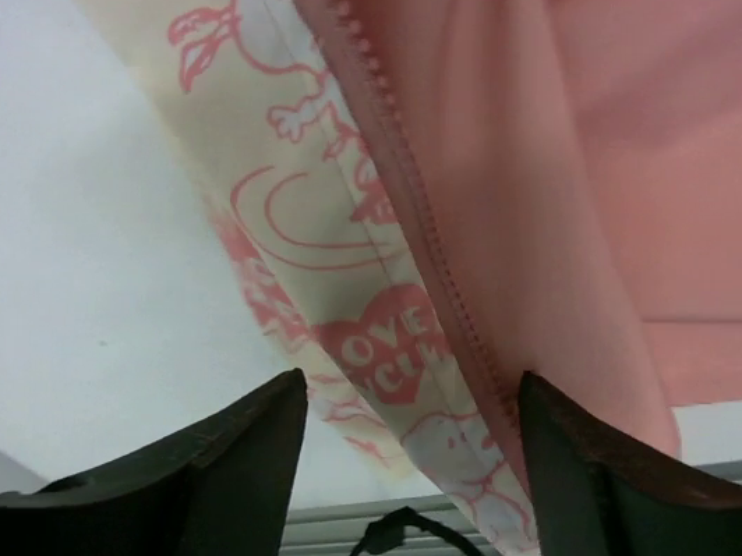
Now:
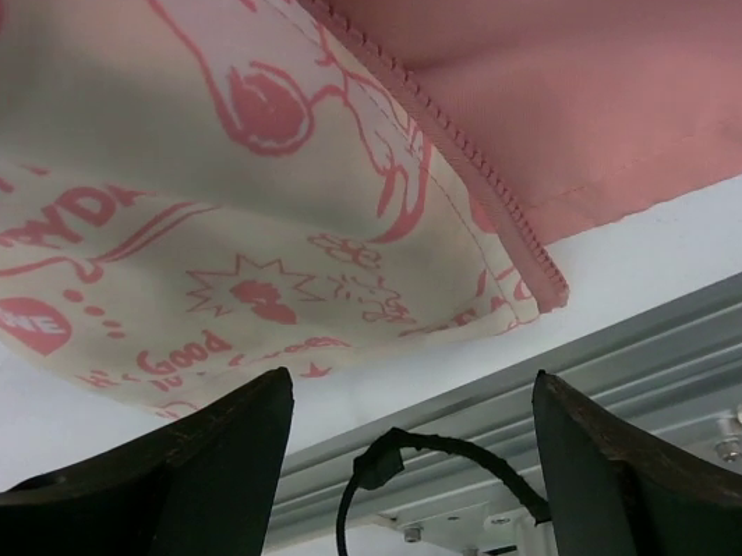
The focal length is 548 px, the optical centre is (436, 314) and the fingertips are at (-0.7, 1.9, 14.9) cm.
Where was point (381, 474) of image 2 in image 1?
[385, 543]
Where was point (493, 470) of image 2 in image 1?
out of view
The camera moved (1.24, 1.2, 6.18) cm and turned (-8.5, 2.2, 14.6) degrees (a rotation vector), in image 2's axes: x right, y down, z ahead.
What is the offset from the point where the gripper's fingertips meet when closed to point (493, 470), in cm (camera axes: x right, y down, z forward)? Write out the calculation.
In image 1: out of view, so can't triangulate
Depth by eye: about 25.4 cm
Right of the camera = (x - centre x) * depth / focal length = (493 - 436) * 25.4 / 548 = 2.6 cm
Down from the camera = (y - centre y) * depth / focal length = (470 - 314) * 25.4 / 548 = 7.2 cm
Offset = (right, down, depth) - fingertips = (2.6, 7.2, 25.4) - (-0.7, 1.9, 14.9) = (3.3, 5.3, 10.5) cm
If I closed now, would that point be between the fingertips? no
